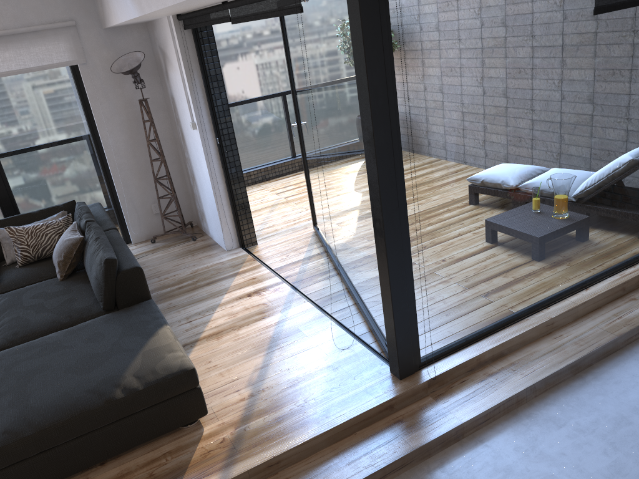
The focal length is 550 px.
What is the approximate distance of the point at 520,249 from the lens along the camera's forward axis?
3.26 m

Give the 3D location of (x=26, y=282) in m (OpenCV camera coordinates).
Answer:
(-2.24, 0.27, 4.23)

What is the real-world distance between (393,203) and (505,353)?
126 cm

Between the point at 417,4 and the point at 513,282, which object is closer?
the point at 417,4

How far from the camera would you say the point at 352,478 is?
2583 mm

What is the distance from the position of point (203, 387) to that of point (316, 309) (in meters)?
1.01

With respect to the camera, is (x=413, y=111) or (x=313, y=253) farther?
(x=313, y=253)

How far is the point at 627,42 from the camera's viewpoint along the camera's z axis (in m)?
3.19

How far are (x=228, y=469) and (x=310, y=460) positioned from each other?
403mm

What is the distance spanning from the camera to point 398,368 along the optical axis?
3.01 metres

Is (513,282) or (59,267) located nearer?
(513,282)

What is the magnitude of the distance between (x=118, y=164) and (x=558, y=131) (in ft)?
13.3

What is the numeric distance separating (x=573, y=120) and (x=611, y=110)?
0.32m

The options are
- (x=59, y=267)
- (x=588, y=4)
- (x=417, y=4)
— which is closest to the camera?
(x=417, y=4)

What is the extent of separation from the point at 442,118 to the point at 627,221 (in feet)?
5.91

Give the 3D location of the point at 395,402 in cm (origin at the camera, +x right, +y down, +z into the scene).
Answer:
(40, 82, 293)

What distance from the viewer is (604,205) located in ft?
11.5

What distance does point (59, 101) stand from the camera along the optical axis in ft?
16.8

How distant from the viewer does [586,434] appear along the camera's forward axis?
2.75m

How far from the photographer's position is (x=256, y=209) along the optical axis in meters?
6.28

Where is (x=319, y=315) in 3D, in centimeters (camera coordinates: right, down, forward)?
(0, 47, 381)

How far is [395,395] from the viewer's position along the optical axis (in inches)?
115

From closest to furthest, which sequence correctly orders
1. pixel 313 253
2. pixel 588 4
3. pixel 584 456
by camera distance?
pixel 584 456, pixel 588 4, pixel 313 253
